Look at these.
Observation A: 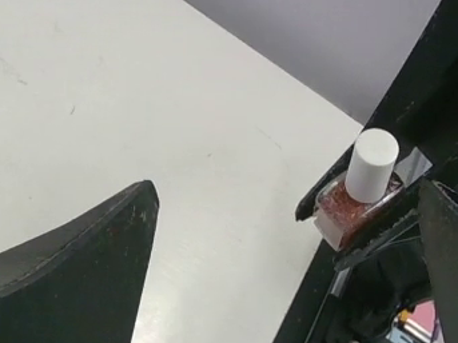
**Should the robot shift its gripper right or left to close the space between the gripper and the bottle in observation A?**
right

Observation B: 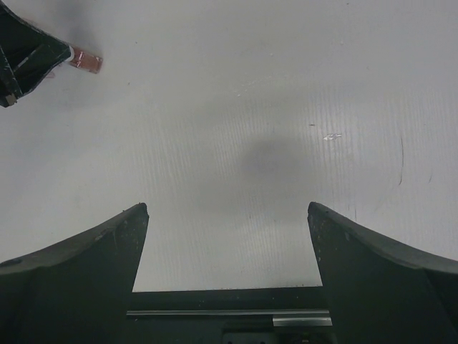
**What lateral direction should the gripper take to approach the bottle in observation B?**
left

